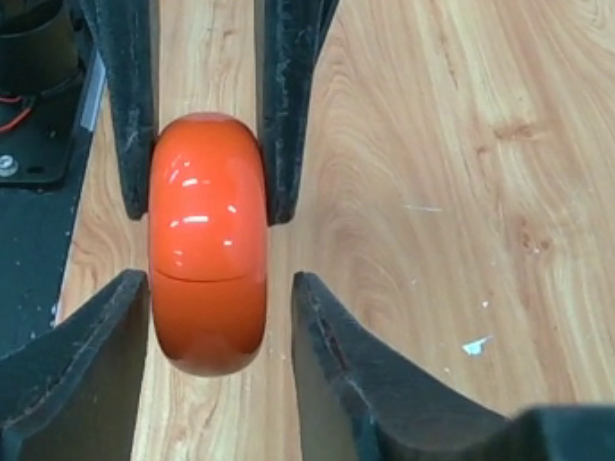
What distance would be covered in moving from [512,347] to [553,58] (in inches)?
9.74

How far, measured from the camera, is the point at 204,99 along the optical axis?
480 millimetres

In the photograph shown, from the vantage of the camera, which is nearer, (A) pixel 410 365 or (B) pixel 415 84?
(A) pixel 410 365

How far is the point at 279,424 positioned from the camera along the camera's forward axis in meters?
0.35

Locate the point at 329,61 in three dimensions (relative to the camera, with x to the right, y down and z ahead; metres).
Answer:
(0.016, -0.124, 0.509)

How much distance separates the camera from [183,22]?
53.0cm

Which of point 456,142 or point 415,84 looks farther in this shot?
point 415,84

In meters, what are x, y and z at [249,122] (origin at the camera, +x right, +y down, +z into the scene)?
(-0.040, -0.073, 0.468)

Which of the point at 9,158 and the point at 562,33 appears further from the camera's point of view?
the point at 562,33

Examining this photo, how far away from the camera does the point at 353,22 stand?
0.54 m

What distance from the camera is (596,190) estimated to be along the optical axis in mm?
447

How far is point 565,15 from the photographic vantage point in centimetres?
55.4

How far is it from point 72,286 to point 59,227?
0.04 metres

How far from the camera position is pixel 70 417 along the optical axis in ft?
0.27

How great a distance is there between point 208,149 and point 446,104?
394 mm

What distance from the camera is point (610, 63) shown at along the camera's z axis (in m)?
0.52

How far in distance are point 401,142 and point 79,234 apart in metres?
0.21

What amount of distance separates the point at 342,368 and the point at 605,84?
476 mm

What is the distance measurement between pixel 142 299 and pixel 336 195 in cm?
30.5

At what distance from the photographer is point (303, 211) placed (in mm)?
426

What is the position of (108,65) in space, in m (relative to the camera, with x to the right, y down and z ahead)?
(-0.034, -0.029, 0.116)

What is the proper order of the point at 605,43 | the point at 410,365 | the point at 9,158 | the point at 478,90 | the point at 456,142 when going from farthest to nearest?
the point at 605,43
the point at 478,90
the point at 456,142
the point at 9,158
the point at 410,365

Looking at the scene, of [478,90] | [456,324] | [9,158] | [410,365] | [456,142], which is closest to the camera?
[410,365]
